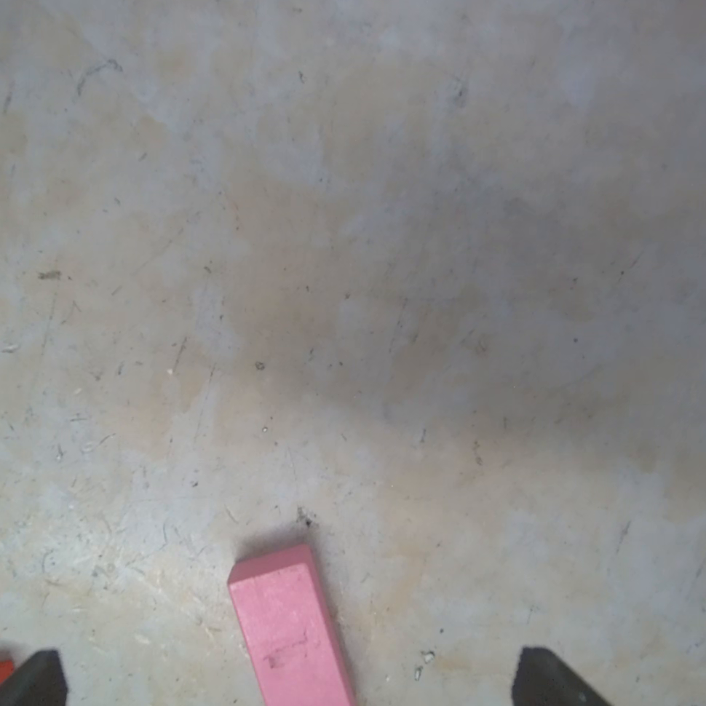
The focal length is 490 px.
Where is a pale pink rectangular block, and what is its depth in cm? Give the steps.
Pixel: (293, 620)
Edges: (251, 662), (336, 637)
Span in pixels = √((336 − 251)² + (662 − 637)²) = 89 px
True span ≈ 2.9 cm
Depth = focal length × true span ÷ span in pixels = 490 × 2.9 ÷ 89 = 16.0 cm
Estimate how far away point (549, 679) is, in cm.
8.1
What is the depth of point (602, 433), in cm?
16.2
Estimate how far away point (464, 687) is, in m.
0.174
